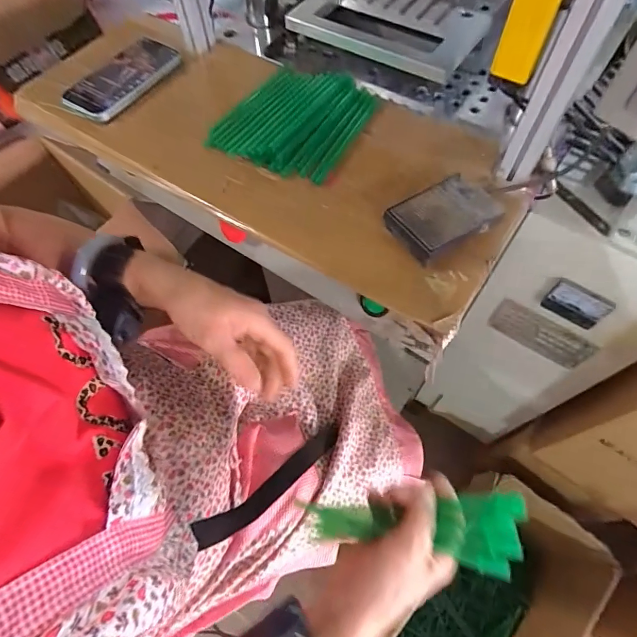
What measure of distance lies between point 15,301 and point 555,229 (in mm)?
552

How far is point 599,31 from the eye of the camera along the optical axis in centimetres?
33.0

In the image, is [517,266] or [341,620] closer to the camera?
[341,620]

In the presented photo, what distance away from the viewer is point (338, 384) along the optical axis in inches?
24.52

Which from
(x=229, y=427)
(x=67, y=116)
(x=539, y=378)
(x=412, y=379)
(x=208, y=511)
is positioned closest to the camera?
(x=208, y=511)

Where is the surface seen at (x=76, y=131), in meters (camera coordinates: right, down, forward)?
(-0.306, -0.237, 0.514)

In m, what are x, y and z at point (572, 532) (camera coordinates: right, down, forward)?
(0.545, 0.460, 0.873)

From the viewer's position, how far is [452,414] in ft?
3.655

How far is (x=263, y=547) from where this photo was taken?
45.6cm

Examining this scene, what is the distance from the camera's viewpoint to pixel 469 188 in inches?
15.97

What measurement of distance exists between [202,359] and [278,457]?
151mm

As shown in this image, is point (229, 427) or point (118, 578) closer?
point (118, 578)

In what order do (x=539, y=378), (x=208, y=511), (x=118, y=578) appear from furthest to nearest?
(x=539, y=378) > (x=208, y=511) > (x=118, y=578)

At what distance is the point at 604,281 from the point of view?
509mm

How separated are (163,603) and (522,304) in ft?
1.961

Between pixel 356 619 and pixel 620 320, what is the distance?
1.609ft

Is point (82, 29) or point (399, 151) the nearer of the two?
point (399, 151)

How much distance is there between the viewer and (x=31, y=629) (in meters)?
0.175

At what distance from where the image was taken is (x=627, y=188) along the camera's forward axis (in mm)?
482

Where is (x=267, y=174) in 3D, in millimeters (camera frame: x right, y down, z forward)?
(-58, -165, 467)

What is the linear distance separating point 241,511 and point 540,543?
944 mm

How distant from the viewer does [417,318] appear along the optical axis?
0.378m

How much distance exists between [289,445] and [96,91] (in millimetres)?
506
